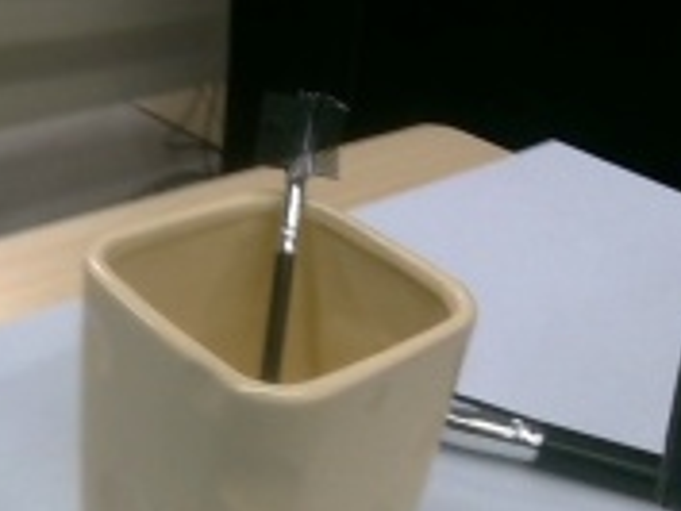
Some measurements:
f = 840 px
Depth estimate for the thin black brush located at (294,220), please.
1: 120 mm
2: 245 mm
2
Estimate how far from the lens the surface at (617,274) is.
1: 287 mm
2: 483 mm
3: 101 mm
4: 171 mm
2
Tell me how far it is between the thin black brush located at (294,220) and the surface at (217,67).
1: 2420 mm
2: 1717 mm
3: 1219 mm
2
How far is the cream square cup located at (271,436) from where the picture was taken?
1: 93 mm
2: 174 mm
2
Checking: how far is the surface at (121,59) from the cream square cup located at (271,436)?
1: 7379 mm
2: 15752 mm
3: 3457 mm
4: 1619 mm
4
Please compute the straight-line distance between the surface at (475,462) and the surface at (605,113).
1: 1305 mm
2: 914 mm
3: 1862 mm
2
